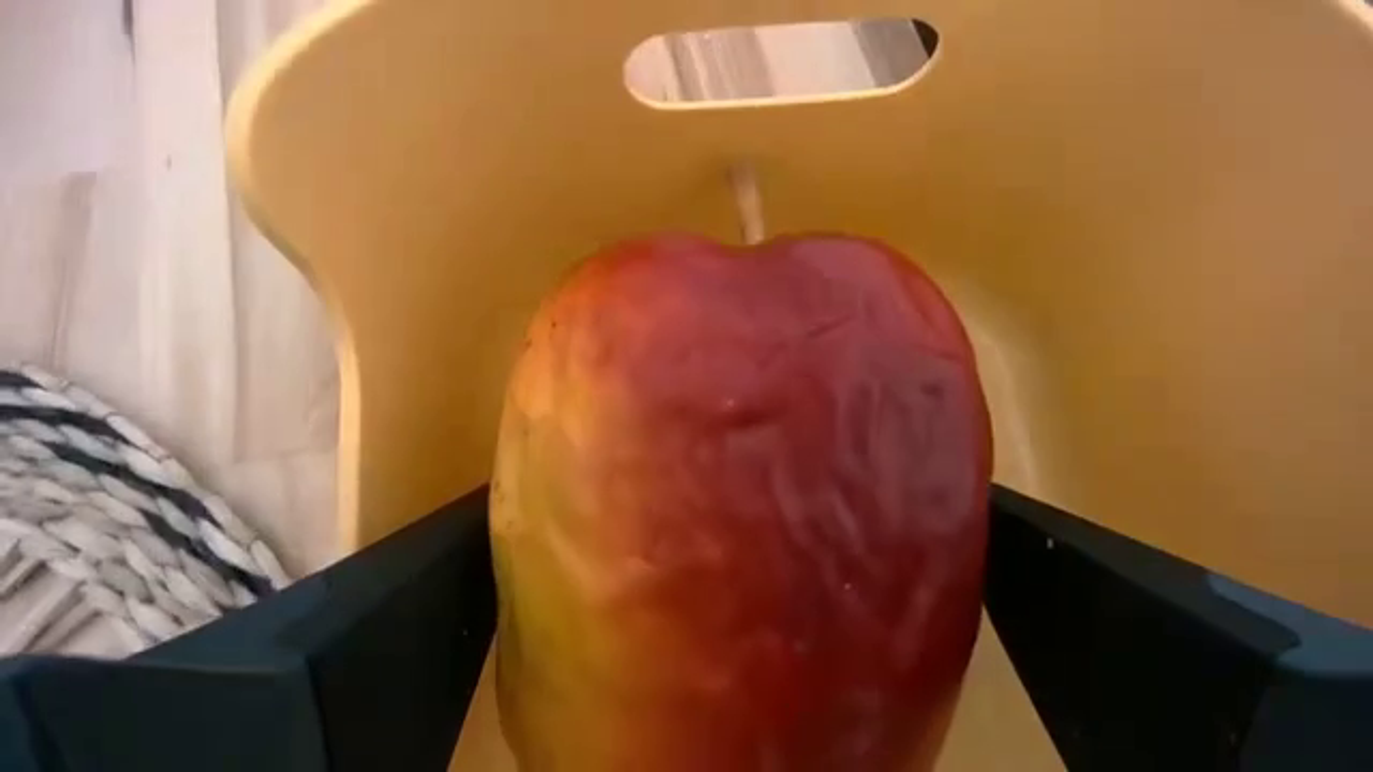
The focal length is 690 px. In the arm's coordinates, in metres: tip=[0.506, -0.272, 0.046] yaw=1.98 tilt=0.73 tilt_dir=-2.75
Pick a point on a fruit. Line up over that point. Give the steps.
Fruit: pixel (741, 505)
Where the gripper would land: (750, 508)
Offset right in the picture ≈ -0.005 m
Offset up in the picture ≈ -0.007 m
Picture right, in the arm's axes = (cos(yaw), sin(yaw)) = (cos(1.98), sin(1.98)) = (-0.398, 0.917)
Picture up, in the arm's axes = (-sin(yaw), cos(yaw)) = (-0.917, -0.398)
Move = offset right · picture right + offset up · picture up = -0.005 · (-0.398, 0.917) + (-0.007) · (-0.917, -0.398) = (0.008, -0.002) m
Goal = tip + move = (0.506, -0.272) + (0.008, -0.002) = (0.514, -0.274) m
Distance to move = √(0.008² + (-0.002)²) = 0.008 m
Lined up before the move (within 0.02 m)? 0.008 < 0.02, so yes
